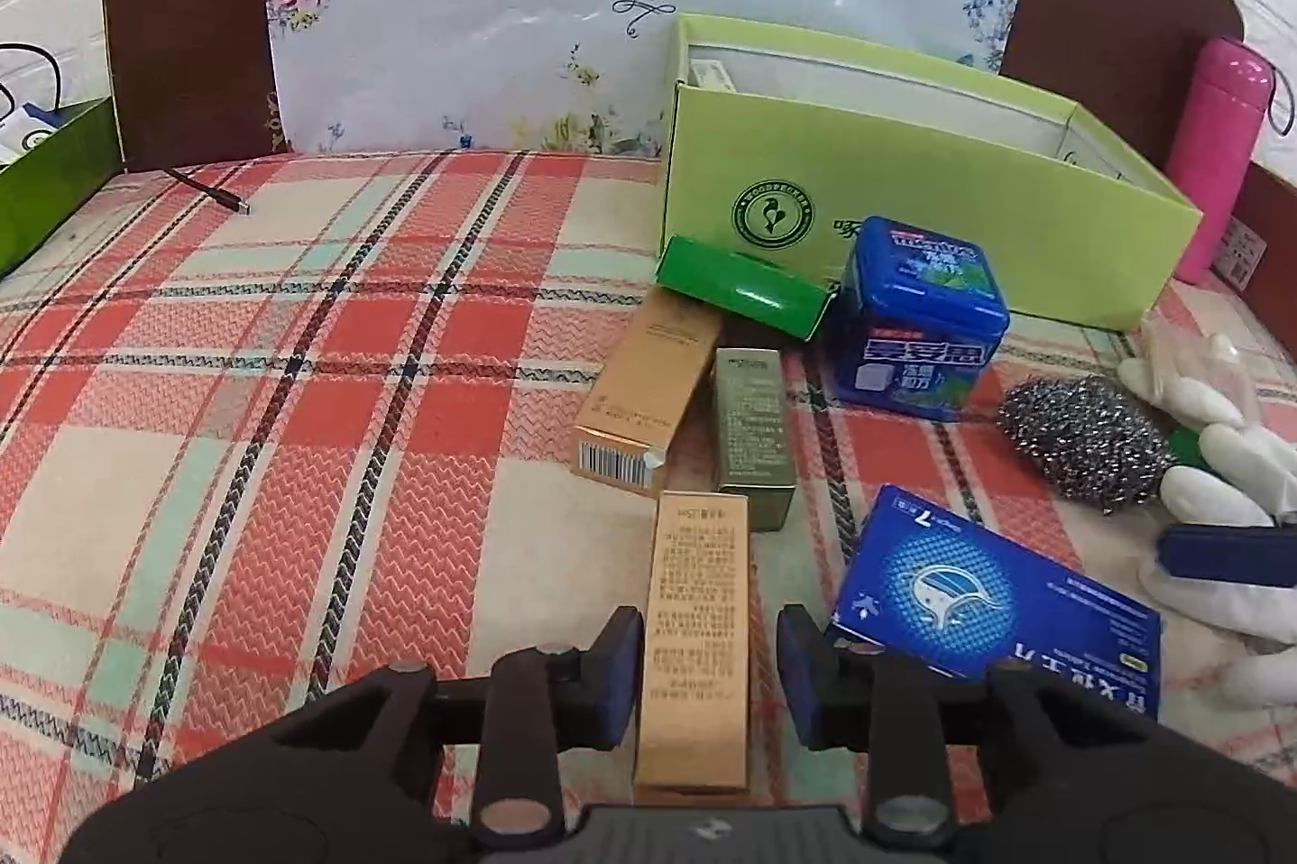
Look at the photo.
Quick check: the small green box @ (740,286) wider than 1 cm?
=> yep
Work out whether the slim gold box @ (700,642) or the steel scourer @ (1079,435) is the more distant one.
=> Looks like the steel scourer.
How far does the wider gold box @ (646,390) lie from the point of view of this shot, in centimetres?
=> Looks like 21 cm.
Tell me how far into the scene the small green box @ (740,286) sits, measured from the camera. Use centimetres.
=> 23 cm, roughly.
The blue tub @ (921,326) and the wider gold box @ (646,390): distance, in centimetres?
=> Somewhere around 10 cm.
